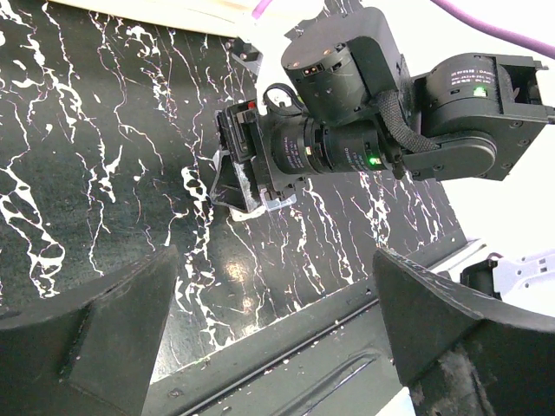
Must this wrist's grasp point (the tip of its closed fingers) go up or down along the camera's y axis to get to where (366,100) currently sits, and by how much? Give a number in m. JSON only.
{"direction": "up", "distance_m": 0.096}

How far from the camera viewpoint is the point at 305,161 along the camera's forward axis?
30.2 centimetres

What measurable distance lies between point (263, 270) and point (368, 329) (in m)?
0.19

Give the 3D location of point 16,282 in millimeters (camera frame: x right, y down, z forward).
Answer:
(-210, 58, 268)

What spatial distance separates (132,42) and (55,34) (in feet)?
0.26

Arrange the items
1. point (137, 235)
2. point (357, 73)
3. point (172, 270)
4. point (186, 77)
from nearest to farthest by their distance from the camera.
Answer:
point (172, 270) < point (357, 73) < point (137, 235) < point (186, 77)

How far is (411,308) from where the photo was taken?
0.11 meters

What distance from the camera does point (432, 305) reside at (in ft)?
0.31

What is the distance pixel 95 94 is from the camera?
0.35 m

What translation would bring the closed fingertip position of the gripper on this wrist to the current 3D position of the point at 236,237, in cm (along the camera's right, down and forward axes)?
(-4.8, 1.2, 24.8)

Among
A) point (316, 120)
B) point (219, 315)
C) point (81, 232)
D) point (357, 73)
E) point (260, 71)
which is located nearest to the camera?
point (357, 73)

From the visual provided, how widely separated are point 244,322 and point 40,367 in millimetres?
321

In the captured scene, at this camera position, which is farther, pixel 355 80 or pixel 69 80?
pixel 69 80

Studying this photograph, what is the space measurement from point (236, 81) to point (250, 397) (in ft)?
1.31

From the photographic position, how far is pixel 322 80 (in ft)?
0.71

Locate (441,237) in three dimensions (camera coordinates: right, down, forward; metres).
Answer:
(0.324, 0.053, 0.668)

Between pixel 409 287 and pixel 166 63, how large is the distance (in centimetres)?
41.5

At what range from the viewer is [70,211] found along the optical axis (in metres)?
0.31

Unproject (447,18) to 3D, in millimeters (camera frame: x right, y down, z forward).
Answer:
(363, -416, 721)

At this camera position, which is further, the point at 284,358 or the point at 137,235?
the point at 284,358

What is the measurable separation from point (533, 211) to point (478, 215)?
4.11 inches

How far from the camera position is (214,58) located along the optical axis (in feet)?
1.53

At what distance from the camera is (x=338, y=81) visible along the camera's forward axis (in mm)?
218

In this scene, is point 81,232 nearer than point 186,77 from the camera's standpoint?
Yes

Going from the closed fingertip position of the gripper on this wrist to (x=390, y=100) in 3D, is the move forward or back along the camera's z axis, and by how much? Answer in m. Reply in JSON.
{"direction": "forward", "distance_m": 0.067}

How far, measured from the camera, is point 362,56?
207mm

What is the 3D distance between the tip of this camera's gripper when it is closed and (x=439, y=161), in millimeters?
141
